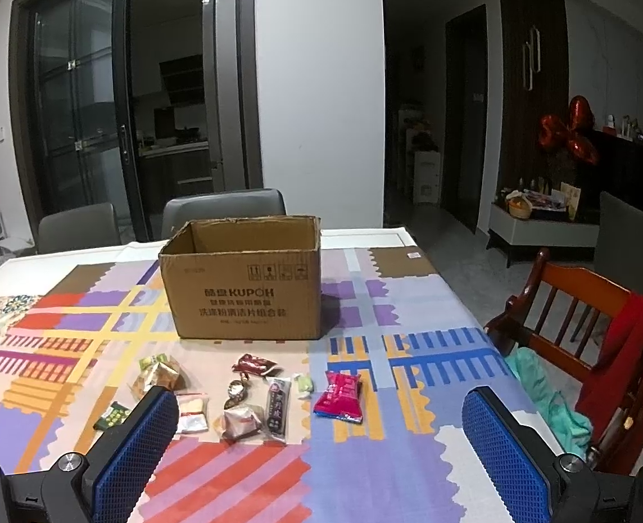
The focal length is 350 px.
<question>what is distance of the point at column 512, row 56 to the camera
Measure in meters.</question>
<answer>Roughly 1.983 m.</answer>
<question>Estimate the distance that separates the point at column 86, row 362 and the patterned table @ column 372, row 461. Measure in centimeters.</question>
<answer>Roughly 47.3 cm.</answer>
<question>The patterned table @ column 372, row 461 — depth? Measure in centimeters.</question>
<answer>Roughly 32.5 cm.</answer>
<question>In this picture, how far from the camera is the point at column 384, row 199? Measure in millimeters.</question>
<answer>Roughly 1734 mm.</answer>
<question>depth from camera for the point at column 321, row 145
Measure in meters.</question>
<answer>Roughly 1.600 m.</answer>
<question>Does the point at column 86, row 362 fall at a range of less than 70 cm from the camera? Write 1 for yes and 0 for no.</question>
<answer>1</answer>
